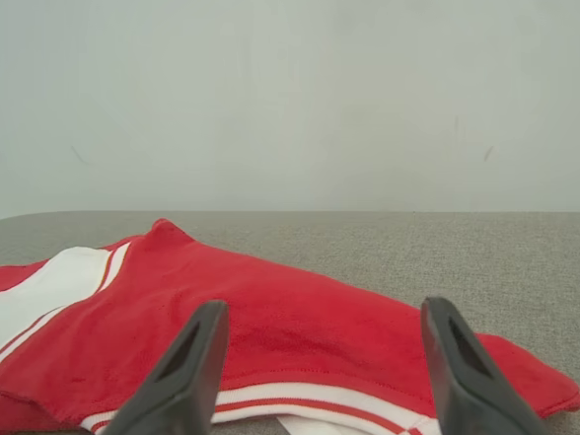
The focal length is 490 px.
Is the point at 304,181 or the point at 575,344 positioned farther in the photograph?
the point at 304,181

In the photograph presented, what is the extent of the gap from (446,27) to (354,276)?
308mm

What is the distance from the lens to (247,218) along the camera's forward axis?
452mm

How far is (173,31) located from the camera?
1.976 feet

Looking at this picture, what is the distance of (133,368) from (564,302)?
227mm

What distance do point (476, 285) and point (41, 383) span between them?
0.771 ft

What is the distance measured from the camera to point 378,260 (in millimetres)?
325

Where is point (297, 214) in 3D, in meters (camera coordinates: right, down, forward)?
(0.007, -0.002, 0.436)

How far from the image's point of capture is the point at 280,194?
642 mm

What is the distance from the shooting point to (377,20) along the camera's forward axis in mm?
508

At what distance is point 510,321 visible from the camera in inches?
9.54

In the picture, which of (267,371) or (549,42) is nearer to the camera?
(267,371)

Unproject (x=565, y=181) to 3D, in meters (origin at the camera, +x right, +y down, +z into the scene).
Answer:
(0.296, -0.040, 0.500)

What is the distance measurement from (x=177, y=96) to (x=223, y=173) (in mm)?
109

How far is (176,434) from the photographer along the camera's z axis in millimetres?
82

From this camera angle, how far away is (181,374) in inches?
3.46

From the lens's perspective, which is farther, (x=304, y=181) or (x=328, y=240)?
(x=304, y=181)

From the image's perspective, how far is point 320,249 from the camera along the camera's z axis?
0.357 meters

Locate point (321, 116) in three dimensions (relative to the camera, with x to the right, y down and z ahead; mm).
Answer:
(36, -116, 576)

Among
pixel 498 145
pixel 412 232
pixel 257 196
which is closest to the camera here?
pixel 412 232

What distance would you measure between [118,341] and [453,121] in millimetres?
414

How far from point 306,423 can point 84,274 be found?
0.678 feet

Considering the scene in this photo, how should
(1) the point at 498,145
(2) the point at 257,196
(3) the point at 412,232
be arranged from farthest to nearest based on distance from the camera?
(2) the point at 257,196
(1) the point at 498,145
(3) the point at 412,232
